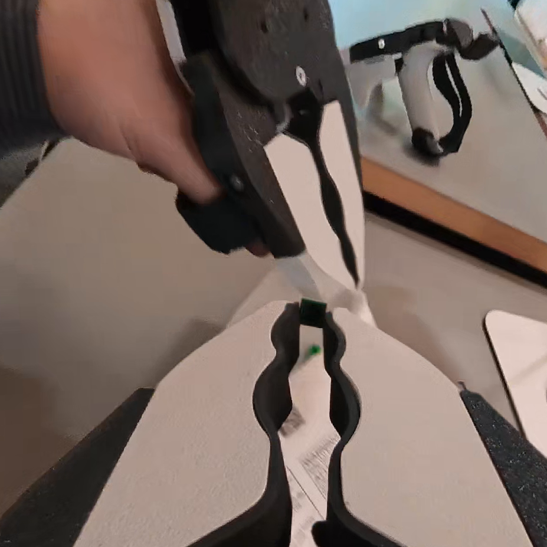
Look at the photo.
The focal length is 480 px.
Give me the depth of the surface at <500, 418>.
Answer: About 82 mm from the camera.
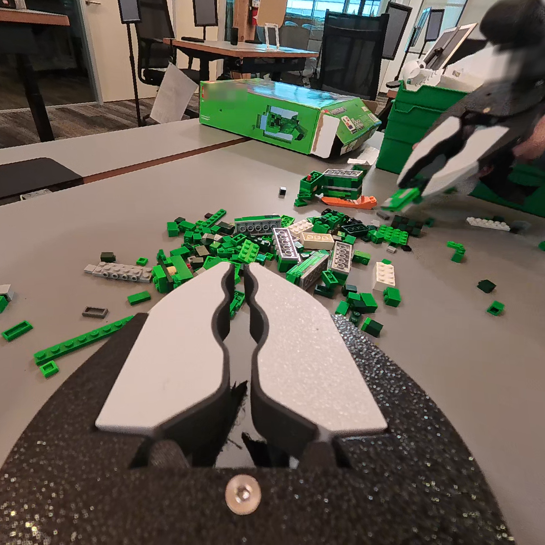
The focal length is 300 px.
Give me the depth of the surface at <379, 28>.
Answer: About 1759 mm from the camera.
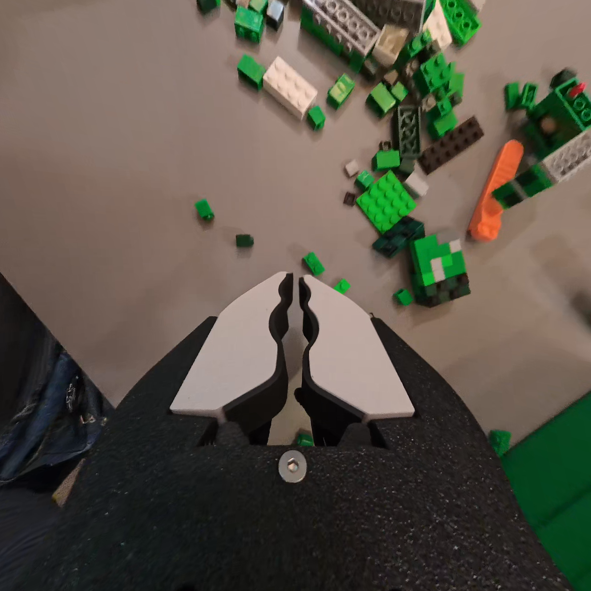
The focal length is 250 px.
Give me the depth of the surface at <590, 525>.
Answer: About 147 mm from the camera.
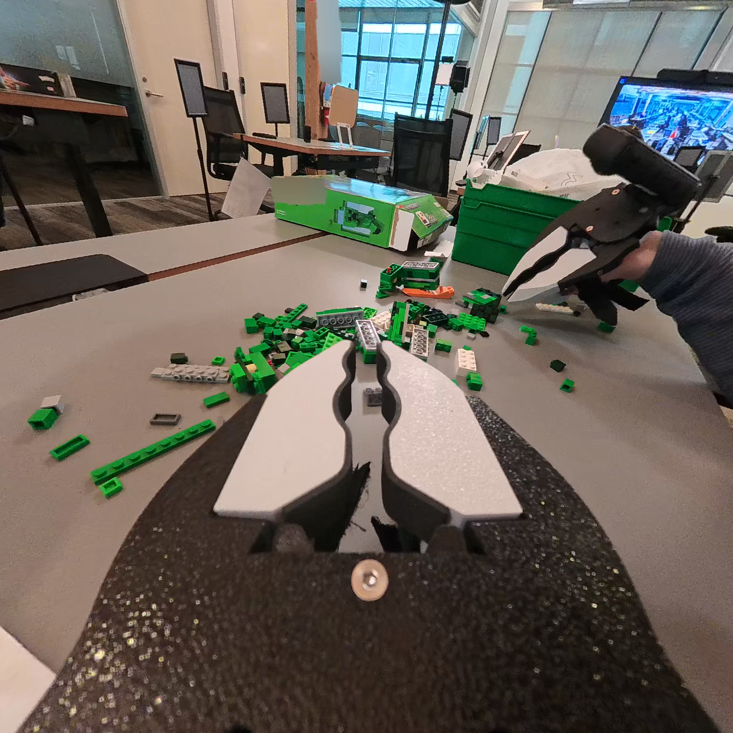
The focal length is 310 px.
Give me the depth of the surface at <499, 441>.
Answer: About 80 mm from the camera.
